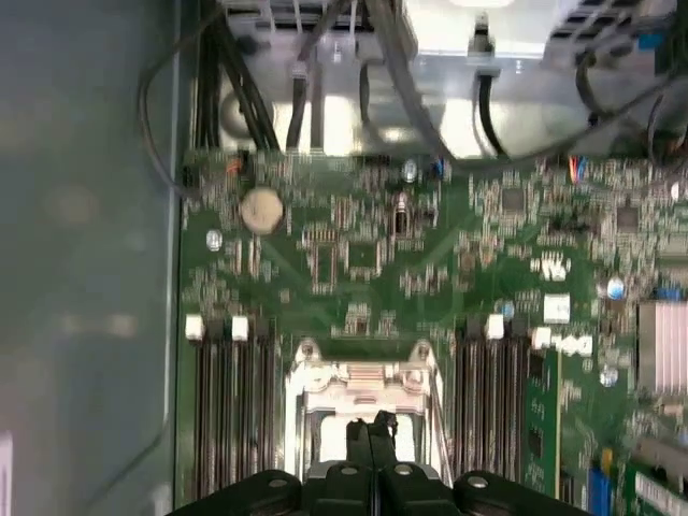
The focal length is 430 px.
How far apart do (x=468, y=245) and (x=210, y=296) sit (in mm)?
129

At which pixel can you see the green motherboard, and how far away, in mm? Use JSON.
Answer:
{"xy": [354, 258], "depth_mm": 209}

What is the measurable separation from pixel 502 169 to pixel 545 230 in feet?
0.126

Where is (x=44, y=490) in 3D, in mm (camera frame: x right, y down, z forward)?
(-82, 62, 116)

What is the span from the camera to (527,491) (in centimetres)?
10.1

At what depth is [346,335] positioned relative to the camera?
0.209m

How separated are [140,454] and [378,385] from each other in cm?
10.6

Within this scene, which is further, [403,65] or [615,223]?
[615,223]

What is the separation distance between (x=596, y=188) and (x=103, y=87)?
0.723 feet

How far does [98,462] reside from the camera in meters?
0.142

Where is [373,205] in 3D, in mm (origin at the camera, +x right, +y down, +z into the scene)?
(15, -29, 210)

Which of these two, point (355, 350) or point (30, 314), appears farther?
point (355, 350)

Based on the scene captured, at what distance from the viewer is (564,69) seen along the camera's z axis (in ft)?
0.745

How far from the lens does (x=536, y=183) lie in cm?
21.2

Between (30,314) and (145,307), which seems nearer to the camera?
(30,314)

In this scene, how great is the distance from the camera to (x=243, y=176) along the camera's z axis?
208 mm

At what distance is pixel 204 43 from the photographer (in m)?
0.221

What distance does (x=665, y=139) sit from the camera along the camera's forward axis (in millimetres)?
216
